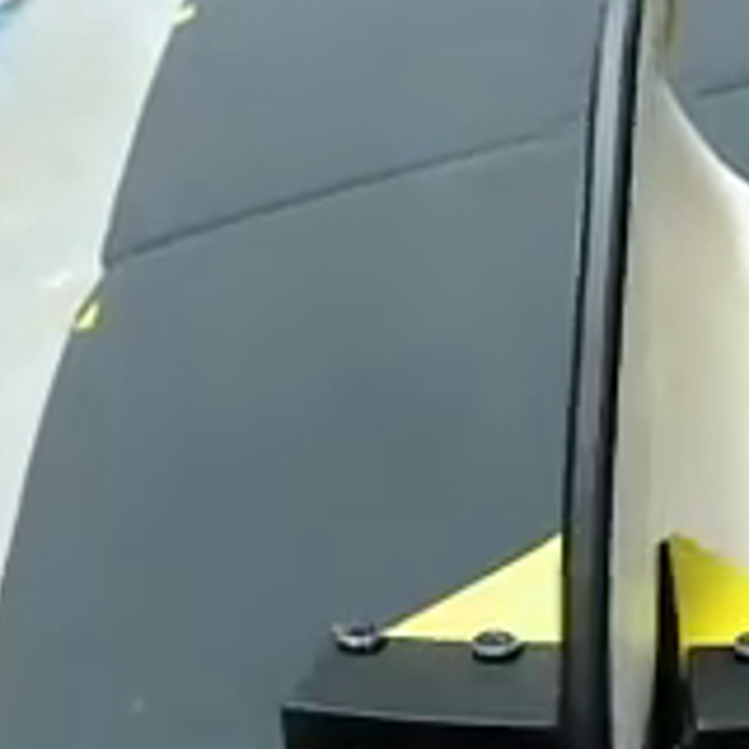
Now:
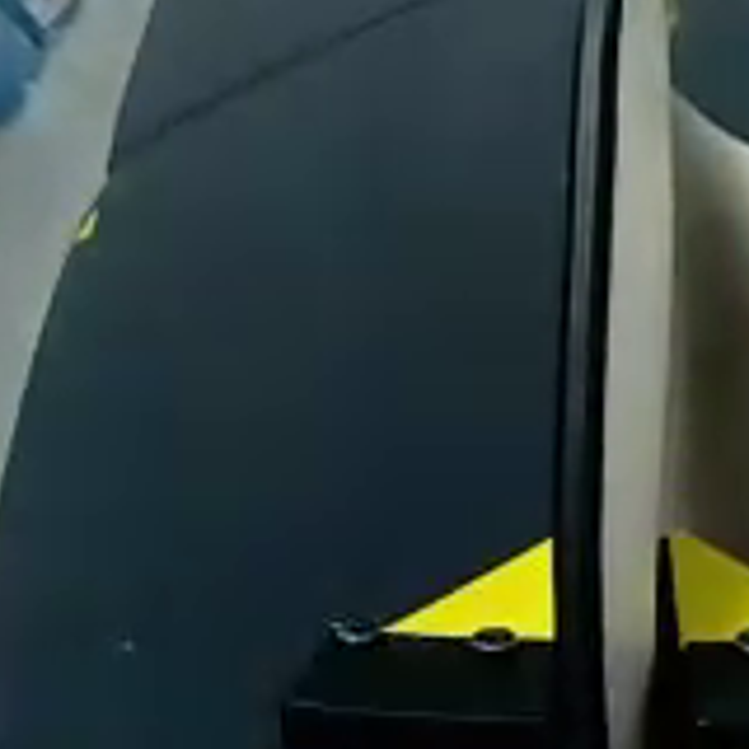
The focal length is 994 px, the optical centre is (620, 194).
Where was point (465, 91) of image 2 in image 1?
[442, 259]
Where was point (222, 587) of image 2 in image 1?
[222, 658]
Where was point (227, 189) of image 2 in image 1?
[223, 304]
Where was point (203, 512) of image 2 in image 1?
[205, 593]
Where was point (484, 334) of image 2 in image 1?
[451, 483]
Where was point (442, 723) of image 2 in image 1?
on the gripper
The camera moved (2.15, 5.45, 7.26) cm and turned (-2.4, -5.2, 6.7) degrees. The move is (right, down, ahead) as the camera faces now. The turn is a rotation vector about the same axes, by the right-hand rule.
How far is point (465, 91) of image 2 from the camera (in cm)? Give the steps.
In image 1: (442, 259)
Lens distortion: small
With the camera's turn undone = (442, 259) rotated by (2.4, 5.2, -6.7) degrees = (540, 232)
Shift in y = 232 − 91 = 141 px
Pixels from centre = 232 − 194 = 38 px
Depth = (focal length × move down − pixels from centre × move ahead) / shift = (994 × 5.45 − 38 × 7.26) / 141 = (5417.3 − 275.88) / 141 = 5141.42 / 141 = 36.5 cm
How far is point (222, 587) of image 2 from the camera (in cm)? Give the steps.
In image 1: (222, 658)
Lens distortion: too large to triangulate
Depth by eye ≈ 26.1 cm
